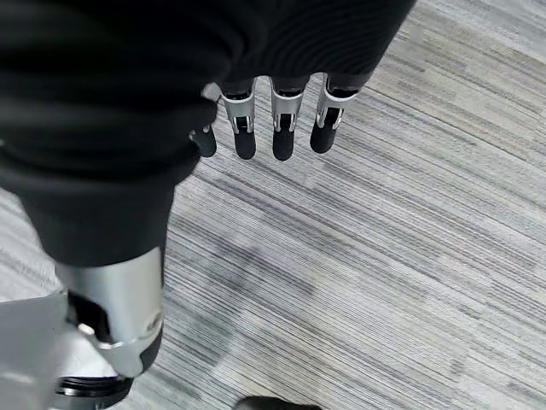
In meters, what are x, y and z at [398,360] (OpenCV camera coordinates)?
(0.299, 0.305, 0.577)

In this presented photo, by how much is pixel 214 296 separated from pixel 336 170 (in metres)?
0.41

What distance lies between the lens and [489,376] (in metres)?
0.58

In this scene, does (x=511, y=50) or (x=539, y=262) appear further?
(x=511, y=50)

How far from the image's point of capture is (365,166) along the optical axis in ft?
2.11

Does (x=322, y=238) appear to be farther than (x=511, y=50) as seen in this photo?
No

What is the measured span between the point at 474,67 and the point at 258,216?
69.7 centimetres

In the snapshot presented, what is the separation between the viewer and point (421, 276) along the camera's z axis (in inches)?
23.70

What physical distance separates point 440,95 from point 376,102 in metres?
0.17

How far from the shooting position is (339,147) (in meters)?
0.65

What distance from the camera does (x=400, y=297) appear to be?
1.955 feet

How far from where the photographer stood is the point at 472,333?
589mm

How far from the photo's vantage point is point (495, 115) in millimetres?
677

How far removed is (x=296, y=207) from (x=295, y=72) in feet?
1.81

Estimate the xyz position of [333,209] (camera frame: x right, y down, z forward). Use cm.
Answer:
(17.3, -2.0, 62.2)

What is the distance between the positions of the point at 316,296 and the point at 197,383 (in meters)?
0.31

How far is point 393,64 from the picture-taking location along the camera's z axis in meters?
0.70

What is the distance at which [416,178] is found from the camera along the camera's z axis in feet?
2.10

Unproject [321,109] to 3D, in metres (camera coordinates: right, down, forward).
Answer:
(0.036, -0.063, 0.157)

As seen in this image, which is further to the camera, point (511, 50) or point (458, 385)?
point (511, 50)

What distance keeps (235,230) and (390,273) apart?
14.25 inches
